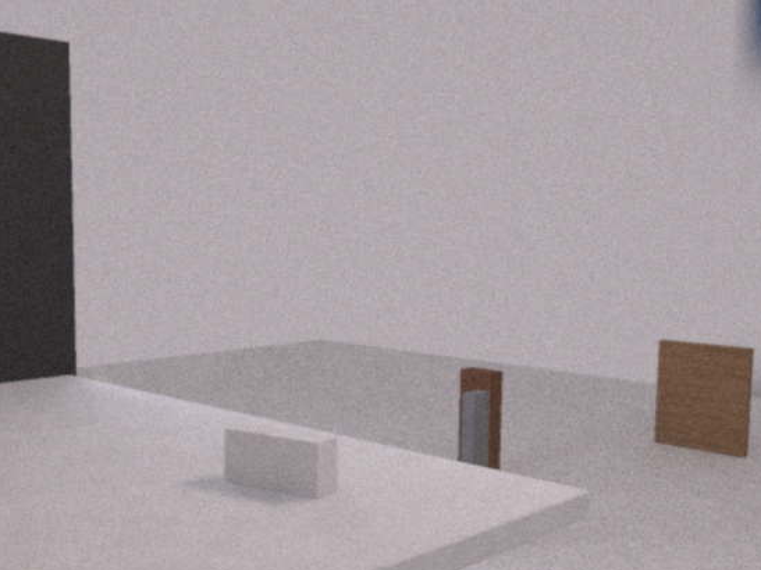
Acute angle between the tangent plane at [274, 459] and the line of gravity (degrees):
0 deg
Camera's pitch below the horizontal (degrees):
4 deg
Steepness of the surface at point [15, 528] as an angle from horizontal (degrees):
0 deg
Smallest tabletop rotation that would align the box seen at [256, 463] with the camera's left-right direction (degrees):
31 deg
